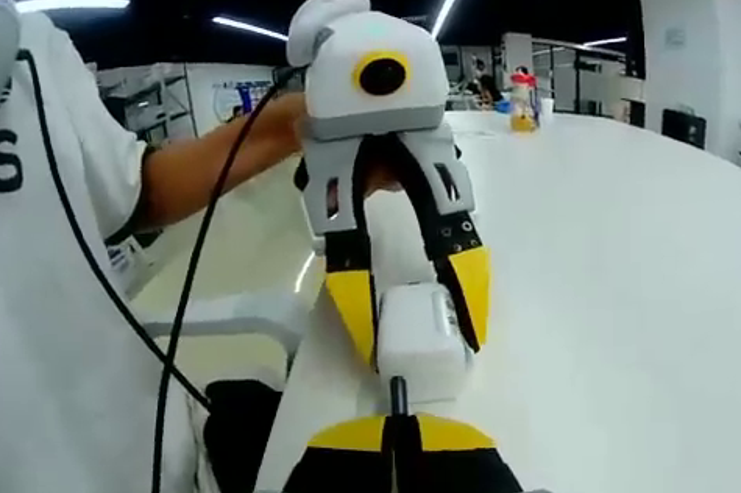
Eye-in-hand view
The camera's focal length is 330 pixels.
Prompt: I'm about to grab the adapter. How wide is it?
Response: Around 3.6 centimeters, I'd say.

Prompt: Guess the length of the adapter.
Response: Best guess, 5.6 centimeters.

Prompt: What's the distance from my viewpoint to the adapter?
Response: Roughly 13.3 centimeters.

